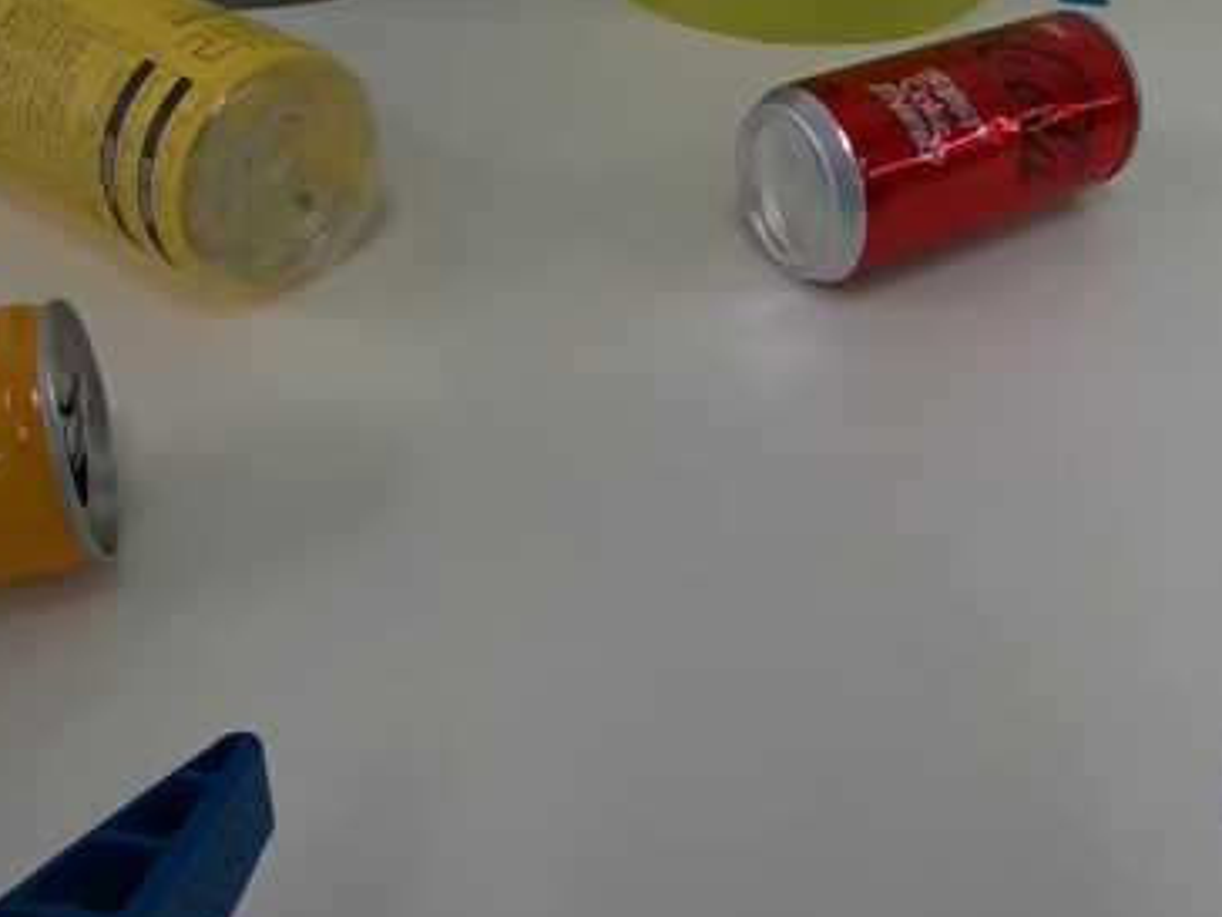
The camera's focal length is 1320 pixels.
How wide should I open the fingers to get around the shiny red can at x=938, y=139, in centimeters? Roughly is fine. About 5 cm.
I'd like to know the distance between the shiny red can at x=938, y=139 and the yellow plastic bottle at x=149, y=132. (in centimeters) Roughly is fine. roughly 19 cm
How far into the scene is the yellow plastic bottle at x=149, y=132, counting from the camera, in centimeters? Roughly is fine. It's roughly 30 cm from the lens.
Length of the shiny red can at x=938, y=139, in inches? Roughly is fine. close to 5 in
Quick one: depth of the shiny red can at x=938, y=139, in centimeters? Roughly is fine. 33 cm, roughly.
